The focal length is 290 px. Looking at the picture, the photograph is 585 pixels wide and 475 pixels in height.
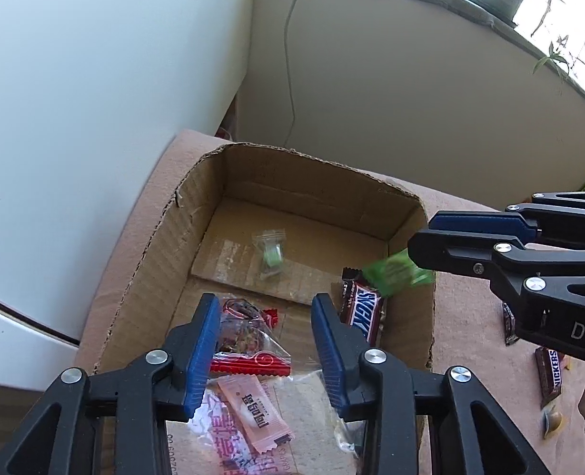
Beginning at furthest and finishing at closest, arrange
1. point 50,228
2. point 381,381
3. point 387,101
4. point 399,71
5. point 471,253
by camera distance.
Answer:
point 387,101 → point 399,71 → point 50,228 → point 471,253 → point 381,381

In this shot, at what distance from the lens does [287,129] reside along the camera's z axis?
0.69 metres

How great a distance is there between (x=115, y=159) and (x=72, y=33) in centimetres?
10.9

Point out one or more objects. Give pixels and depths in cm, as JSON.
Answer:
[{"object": "green candy", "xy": [270, 254], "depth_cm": 21.7}, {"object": "white wall", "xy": [57, 77], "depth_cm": 9.9}, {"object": "open cardboard box", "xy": [157, 253], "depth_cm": 16.0}, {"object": "dark candy", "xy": [508, 329], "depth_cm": 22.7}, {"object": "red-sealed bag", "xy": [245, 338], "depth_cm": 14.6}, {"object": "pink sachet", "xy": [255, 412], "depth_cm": 13.0}]

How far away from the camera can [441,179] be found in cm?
76.0

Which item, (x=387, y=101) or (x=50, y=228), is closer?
(x=50, y=228)

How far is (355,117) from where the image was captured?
0.63m

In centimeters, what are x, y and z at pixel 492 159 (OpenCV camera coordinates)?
(56.8, -21.0, 66.3)

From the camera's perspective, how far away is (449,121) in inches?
23.59

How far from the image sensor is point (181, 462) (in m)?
0.10

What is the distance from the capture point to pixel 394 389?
0.214ft

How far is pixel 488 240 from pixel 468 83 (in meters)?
0.62

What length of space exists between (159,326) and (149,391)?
12.0 centimetres

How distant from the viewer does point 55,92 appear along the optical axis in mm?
102

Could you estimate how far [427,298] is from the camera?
0.559 ft

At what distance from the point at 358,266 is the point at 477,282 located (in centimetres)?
13.9

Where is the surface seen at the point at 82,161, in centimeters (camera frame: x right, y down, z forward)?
(-13.4, -4.8, 14.8)
